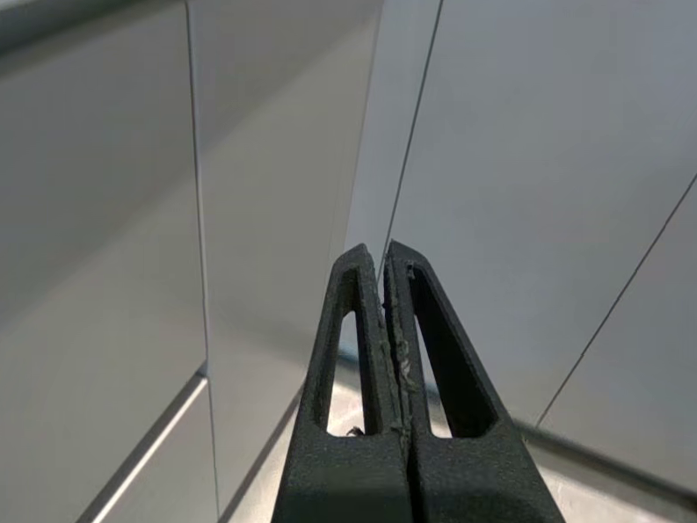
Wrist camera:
- I'd like to know which is nearer the camera: pixel column 285, row 179 or pixel column 449, row 239. Use a full sentence.
- The nearer to the camera, of pixel column 285, row 179 and pixel column 449, row 239, is pixel column 285, row 179.
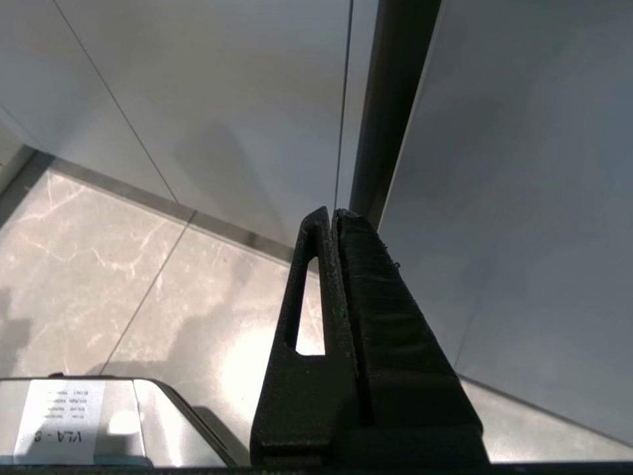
- I'd like to know which is nearer the camera: pixel column 18, row 33 or pixel column 14, row 98. Use a full sentence.
- The nearer to the camera, of pixel column 18, row 33 and pixel column 14, row 98, is pixel column 18, row 33.
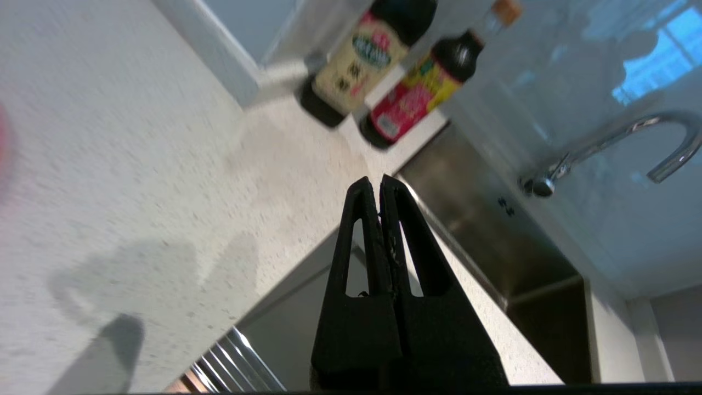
- I'd like to know which is nearer the camera: pixel column 335, row 188 or pixel column 528, row 294. Use a full sentence.
- The nearer to the camera, of pixel column 335, row 188 and pixel column 528, row 294, is pixel column 335, row 188.
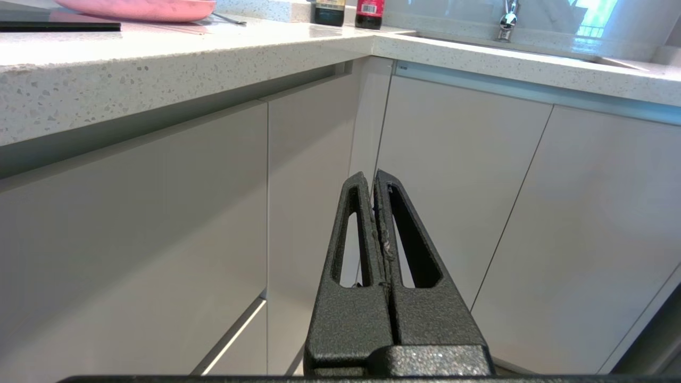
- I'd like to know which is nearer the camera: pixel column 635, row 94 or pixel column 508, row 215. Use a full sentence.
- The nearer to the camera, of pixel column 635, row 94 and pixel column 508, row 215, is pixel column 635, row 94.
